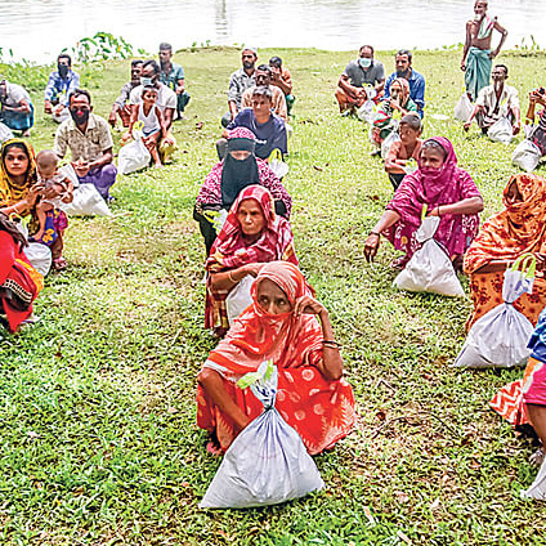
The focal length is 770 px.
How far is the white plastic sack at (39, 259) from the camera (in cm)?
616.4
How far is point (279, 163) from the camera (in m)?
8.184
